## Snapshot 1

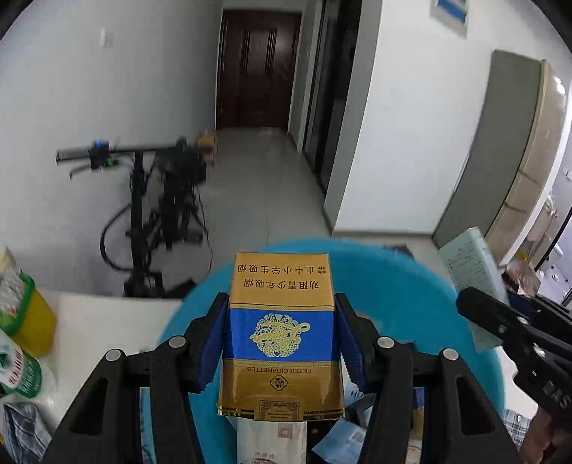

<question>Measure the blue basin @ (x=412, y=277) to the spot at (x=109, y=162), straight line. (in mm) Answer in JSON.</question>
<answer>{"result_mm": 641}</answer>
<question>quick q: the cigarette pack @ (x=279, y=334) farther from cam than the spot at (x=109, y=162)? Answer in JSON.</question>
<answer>{"result": false}</answer>
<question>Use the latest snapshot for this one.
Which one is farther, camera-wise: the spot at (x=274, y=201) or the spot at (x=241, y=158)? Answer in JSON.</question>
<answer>{"result": "spot at (x=241, y=158)"}</answer>
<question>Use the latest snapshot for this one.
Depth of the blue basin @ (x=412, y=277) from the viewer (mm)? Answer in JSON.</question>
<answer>{"result_mm": 245}</answer>
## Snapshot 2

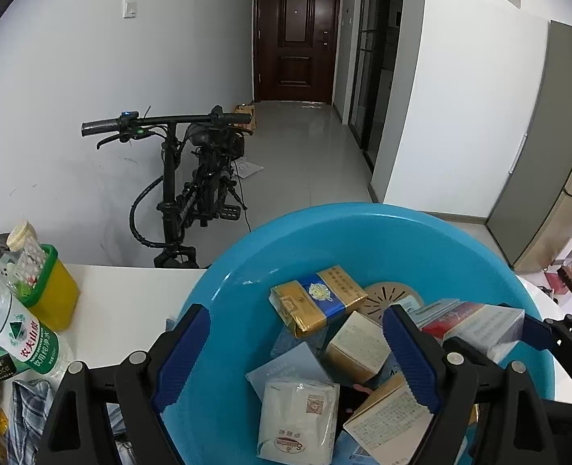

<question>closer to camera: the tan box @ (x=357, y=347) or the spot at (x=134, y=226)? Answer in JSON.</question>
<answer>{"result": "tan box @ (x=357, y=347)"}</answer>
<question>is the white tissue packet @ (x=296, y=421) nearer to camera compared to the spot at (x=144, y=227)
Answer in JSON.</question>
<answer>{"result": true}</answer>
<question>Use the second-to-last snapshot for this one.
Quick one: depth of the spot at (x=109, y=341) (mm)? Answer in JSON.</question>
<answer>{"result_mm": 209}</answer>
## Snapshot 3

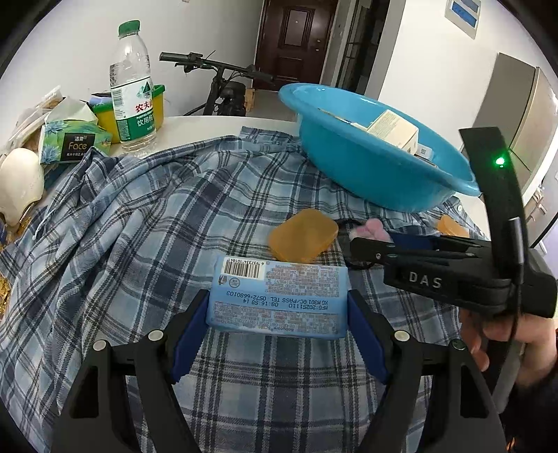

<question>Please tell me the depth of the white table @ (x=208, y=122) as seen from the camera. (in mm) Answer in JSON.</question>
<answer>{"result_mm": 372}</answer>
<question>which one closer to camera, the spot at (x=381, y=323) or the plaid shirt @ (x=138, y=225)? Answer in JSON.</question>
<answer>{"result": "spot at (x=381, y=323)"}</answer>
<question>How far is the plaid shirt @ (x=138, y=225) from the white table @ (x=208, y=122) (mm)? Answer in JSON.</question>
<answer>{"result_mm": 306}</answer>
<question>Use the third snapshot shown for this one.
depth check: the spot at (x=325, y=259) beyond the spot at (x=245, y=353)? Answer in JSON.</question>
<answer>{"result": true}</answer>
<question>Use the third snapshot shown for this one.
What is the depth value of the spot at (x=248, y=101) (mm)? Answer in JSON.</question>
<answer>{"result_mm": 2330}</answer>
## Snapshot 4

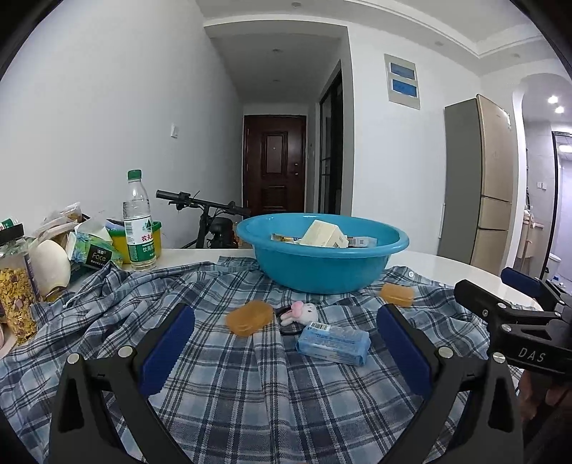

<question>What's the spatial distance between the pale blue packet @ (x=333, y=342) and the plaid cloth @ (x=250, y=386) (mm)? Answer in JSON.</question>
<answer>{"result_mm": 99}</answer>
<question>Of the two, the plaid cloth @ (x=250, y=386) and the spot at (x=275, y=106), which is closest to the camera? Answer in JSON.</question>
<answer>{"result": "plaid cloth @ (x=250, y=386)"}</answer>
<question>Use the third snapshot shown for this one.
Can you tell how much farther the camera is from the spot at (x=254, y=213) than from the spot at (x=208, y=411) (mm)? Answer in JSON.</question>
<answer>{"result_mm": 121}</answer>
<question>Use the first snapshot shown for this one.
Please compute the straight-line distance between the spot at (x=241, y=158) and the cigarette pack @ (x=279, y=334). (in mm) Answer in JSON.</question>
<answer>{"result_mm": 2694}</answer>
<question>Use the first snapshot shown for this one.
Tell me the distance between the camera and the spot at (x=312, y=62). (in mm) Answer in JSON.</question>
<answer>{"result_mm": 2229}</answer>
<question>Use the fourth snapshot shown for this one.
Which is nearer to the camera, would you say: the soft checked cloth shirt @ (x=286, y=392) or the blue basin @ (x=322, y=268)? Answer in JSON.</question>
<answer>{"result": "soft checked cloth shirt"}</answer>
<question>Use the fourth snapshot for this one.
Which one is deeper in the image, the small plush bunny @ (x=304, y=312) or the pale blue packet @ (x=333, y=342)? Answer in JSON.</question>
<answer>{"result": "small plush bunny"}</answer>
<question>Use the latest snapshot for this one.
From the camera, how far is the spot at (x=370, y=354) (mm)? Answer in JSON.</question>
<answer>{"result_mm": 214}</answer>
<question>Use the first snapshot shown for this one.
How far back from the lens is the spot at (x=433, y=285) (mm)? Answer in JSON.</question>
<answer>{"result_mm": 232}</answer>
